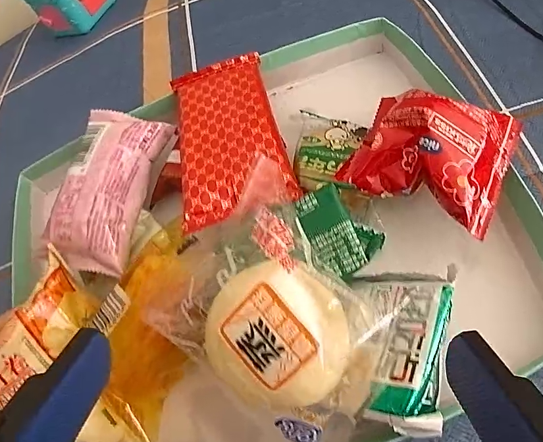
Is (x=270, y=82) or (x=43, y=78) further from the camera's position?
(x=43, y=78)

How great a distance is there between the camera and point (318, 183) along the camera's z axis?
0.662ft

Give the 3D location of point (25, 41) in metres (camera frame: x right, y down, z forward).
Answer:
(-0.326, -0.234, 0.423)

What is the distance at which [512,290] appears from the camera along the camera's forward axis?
179 mm

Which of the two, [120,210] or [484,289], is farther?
[120,210]

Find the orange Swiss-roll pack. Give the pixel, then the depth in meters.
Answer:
[18,348], 0.164 meters

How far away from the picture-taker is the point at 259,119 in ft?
0.704

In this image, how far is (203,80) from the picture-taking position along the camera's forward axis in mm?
242

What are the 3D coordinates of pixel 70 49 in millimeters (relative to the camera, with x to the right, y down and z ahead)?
(-221, -187, 376)

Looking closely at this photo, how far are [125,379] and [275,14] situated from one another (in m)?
0.295

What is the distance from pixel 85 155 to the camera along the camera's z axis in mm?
211

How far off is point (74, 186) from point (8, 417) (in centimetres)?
15.9

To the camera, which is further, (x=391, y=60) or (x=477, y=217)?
(x=391, y=60)

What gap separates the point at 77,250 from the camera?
0.638 ft

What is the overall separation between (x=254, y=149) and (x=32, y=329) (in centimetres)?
14.6

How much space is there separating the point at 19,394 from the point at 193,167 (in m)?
0.153

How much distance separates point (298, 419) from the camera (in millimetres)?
123

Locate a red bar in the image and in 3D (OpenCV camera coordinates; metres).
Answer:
(229, 138), at (-0.022, -0.044, 0.212)

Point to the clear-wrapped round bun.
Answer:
[275,342]

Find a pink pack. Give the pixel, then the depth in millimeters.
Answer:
(104, 197), 200 millimeters

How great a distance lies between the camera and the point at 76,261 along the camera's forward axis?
197mm

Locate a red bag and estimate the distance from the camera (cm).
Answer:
(433, 157), 16.3 cm
